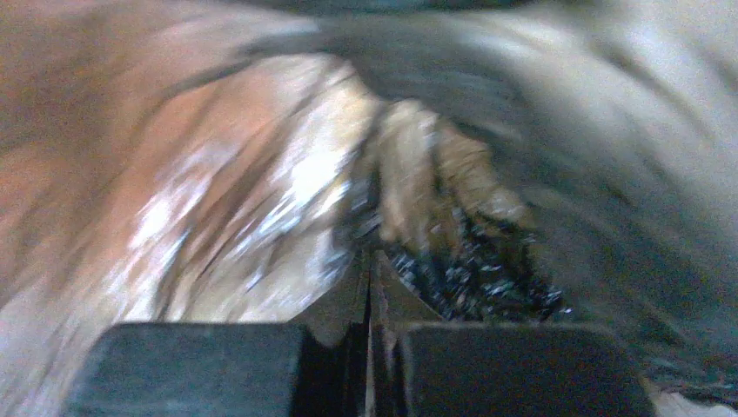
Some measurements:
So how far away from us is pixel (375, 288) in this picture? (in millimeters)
Pixel (375, 288) is at a depth of 101mm.

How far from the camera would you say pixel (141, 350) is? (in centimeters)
Relative to the camera, pixel (141, 350) sits at a depth of 3.2cm.

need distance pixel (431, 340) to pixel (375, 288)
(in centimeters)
The distance from pixel (431, 340) to pixel (375, 288) is 7.0cm.

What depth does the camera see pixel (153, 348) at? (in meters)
In this image, the depth of pixel (153, 348) is roughly 0.032m.

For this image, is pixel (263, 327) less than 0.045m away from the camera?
Yes.

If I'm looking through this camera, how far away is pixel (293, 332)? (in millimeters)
From where the picture was taken, pixel (293, 332) is about 33mm away.

